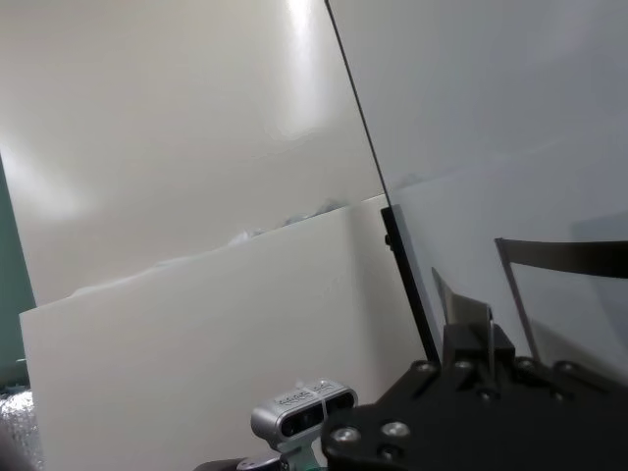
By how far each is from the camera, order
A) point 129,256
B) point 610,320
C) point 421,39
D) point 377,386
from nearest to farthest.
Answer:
point 610,320 < point 421,39 < point 377,386 < point 129,256

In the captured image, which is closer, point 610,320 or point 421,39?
point 610,320

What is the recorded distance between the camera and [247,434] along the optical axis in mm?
1066

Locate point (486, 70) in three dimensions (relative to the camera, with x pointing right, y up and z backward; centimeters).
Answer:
(9.5, 10.1, -34.7)

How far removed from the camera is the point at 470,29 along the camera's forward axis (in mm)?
356

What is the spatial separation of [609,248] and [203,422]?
0.94 metres

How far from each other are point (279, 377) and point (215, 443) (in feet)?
0.53

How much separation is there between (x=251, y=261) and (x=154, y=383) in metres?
0.28

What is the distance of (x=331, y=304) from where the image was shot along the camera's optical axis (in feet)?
3.57

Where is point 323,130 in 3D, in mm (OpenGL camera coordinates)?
(1, 242, -1279)

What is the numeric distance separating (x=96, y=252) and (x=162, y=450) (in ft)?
1.53

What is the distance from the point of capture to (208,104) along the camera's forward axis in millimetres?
1322

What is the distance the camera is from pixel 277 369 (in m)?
1.08

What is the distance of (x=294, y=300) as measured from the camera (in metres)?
1.10

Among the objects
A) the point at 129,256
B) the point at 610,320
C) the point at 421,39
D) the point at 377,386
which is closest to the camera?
the point at 610,320

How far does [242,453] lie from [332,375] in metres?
0.21

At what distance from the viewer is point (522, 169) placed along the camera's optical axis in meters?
0.33

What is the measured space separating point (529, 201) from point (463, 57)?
0.11 meters

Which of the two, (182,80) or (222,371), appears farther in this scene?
(182,80)

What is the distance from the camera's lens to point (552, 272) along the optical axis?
332mm

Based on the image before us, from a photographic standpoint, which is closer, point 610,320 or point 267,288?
point 610,320

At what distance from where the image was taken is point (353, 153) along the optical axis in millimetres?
1261

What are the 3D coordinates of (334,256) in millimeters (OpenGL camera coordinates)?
(21, -24, -1100)
